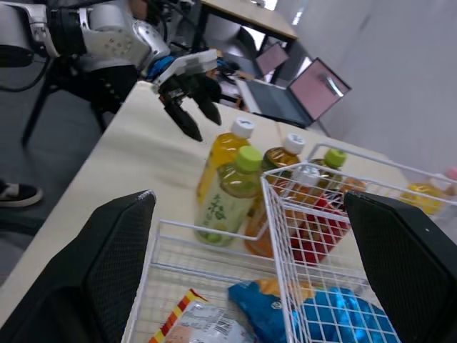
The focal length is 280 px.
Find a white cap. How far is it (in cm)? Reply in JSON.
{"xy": [241, 126], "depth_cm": 37.7}
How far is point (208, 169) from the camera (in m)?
0.412
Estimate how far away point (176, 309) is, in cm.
28.8
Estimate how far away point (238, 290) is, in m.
0.320
